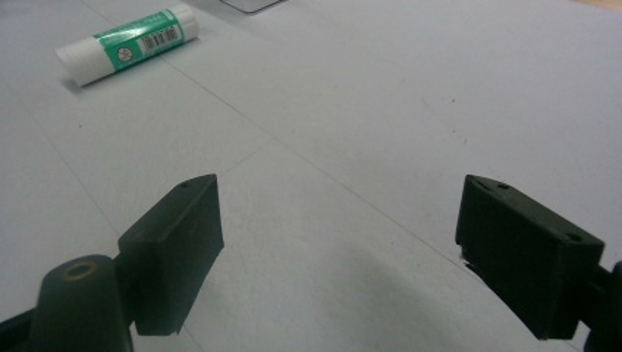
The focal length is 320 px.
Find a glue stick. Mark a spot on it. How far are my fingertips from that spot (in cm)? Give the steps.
Where the fingertips would meet: at (335, 200), depth ~ 11.2 cm
Glue stick: at (128, 44), depth ~ 21.9 cm
Forward = object depth - fingertip depth = 21.9 - 11.2 = 10.7 cm
Right of the fingertips ~ -13.5 cm
Down from the fingertips ~ -10.0 cm
Straight-line distance = sqrt(forward**2 + right**2 + down**2) = sqrt(10.7**2 + (-13.5)**2 + (-10.0)**2) = 19.9 cm
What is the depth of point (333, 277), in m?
0.133
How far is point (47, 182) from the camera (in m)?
0.167
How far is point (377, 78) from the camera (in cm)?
21.9
